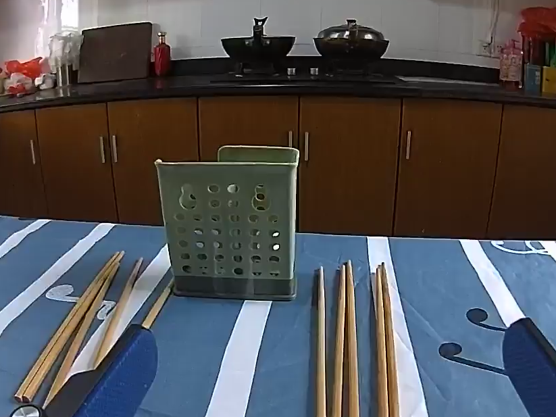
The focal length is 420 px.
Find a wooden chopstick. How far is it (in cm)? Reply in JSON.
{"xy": [386, 292], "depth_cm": 43.2}
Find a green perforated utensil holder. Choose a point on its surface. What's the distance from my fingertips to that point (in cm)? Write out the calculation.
Where the fingertips would meet: at (334, 321), depth ≈ 12.9 cm
Green perforated utensil holder: at (228, 213), depth ≈ 38.3 cm
Ahead = object depth - fingertip depth = 38.3 - 12.9 = 25.4 cm
Right of the fingertips ≈ -9.7 cm
Down from the fingertips ≈ -2.9 cm
Straight-line distance = sqrt(ahead^2 + right^2 + down^2) = sqrt(25.4^2 + (-9.7)^2 + (-2.9)^2) = 27.3 cm
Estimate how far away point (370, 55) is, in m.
1.664
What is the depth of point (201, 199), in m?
0.376
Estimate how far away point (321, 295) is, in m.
0.422
